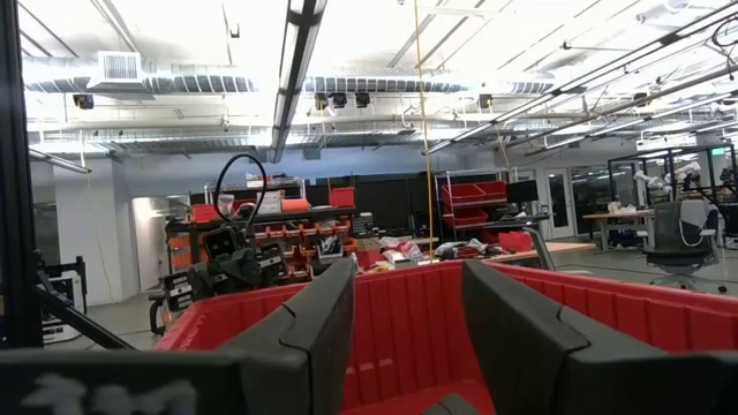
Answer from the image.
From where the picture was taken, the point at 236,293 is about 539 mm away.
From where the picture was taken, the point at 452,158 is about 5886 mm away.
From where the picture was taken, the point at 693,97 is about 5504 mm away.
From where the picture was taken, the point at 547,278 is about 447 mm away.
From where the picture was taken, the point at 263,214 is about 2351 mm away.
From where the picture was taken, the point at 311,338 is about 62 mm away.
